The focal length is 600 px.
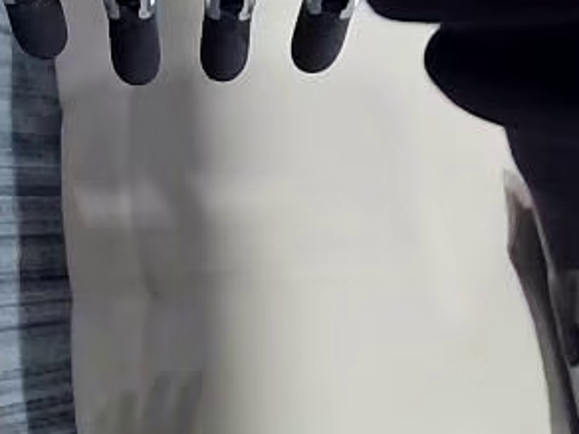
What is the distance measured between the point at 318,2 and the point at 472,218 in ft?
1.164

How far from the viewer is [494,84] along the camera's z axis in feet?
0.276

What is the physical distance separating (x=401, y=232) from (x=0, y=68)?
18.50 inches

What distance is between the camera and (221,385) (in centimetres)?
43.1

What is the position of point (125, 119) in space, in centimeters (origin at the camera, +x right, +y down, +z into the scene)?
(-16.3, -9.7, 57.9)

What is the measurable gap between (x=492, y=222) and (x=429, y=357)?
123 millimetres

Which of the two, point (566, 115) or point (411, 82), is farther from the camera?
point (411, 82)

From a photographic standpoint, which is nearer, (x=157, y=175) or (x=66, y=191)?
(x=157, y=175)

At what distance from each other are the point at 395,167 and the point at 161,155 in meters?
0.211

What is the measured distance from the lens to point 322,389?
415 millimetres

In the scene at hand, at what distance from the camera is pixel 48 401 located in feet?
2.105

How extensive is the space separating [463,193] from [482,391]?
5.69 inches

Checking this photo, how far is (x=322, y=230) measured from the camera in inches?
16.40

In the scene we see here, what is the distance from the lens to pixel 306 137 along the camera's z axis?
0.419m

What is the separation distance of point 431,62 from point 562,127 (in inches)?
1.13

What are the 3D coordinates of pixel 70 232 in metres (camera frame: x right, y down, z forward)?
(-0.240, 0.017, 0.646)

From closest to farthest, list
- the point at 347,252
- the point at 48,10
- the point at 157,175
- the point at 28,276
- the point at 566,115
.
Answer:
the point at 566,115 → the point at 48,10 → the point at 347,252 → the point at 157,175 → the point at 28,276

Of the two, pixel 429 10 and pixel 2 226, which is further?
pixel 2 226

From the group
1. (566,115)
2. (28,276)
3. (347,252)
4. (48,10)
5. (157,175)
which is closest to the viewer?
(566,115)

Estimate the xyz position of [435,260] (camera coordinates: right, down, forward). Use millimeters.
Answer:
(102, 29, 438)

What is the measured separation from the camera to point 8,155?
2.048 feet

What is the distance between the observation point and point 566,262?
0.452 feet

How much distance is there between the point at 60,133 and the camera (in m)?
0.657
